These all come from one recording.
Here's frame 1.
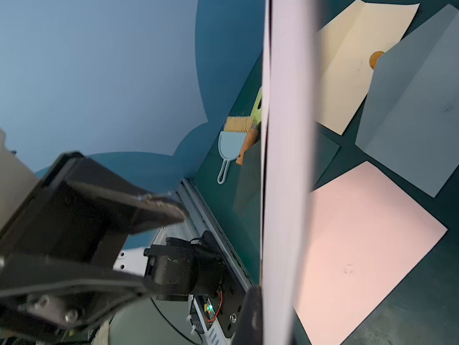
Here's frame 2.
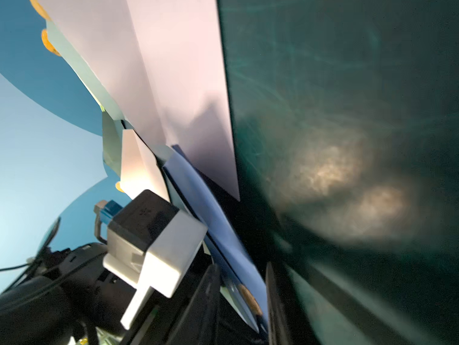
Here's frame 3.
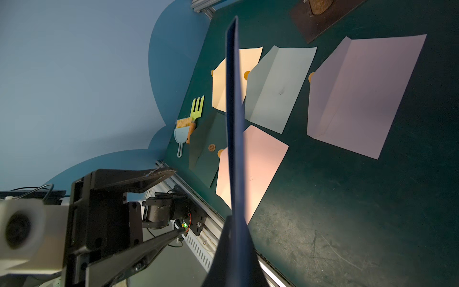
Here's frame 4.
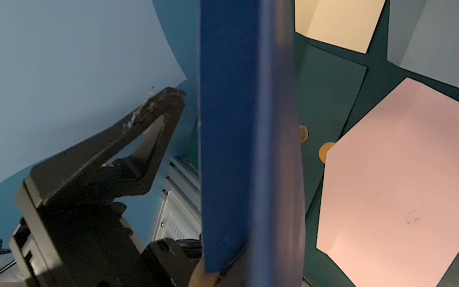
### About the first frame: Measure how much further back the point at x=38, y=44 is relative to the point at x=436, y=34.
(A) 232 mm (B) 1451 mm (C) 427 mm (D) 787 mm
(A) 232 mm

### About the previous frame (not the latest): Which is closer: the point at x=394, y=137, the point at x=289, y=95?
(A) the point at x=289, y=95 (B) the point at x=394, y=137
(B) the point at x=394, y=137

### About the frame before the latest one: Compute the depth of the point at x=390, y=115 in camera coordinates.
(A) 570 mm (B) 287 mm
(B) 287 mm

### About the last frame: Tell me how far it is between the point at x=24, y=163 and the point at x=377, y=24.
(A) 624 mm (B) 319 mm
(A) 624 mm

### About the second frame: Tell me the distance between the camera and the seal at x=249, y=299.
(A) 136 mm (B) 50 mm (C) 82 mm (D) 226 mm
(A) 136 mm

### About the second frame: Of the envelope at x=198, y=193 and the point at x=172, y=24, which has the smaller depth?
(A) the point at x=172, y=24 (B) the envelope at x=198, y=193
(A) the point at x=172, y=24

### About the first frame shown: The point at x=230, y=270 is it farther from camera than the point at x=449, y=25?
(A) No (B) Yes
(B) Yes

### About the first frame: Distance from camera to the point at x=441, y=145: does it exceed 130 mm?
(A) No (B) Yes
(B) Yes

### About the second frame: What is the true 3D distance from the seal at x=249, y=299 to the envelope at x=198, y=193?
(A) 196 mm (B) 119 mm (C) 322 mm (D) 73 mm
(D) 73 mm

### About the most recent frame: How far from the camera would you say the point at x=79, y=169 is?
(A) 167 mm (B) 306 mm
(A) 167 mm

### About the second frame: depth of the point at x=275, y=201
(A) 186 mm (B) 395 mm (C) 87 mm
(C) 87 mm

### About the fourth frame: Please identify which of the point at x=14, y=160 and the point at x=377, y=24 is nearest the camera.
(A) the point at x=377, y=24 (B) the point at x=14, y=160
(A) the point at x=377, y=24

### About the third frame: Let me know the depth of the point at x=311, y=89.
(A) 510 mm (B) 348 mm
(B) 348 mm

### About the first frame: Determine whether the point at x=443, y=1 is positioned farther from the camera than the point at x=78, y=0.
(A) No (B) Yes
(A) No

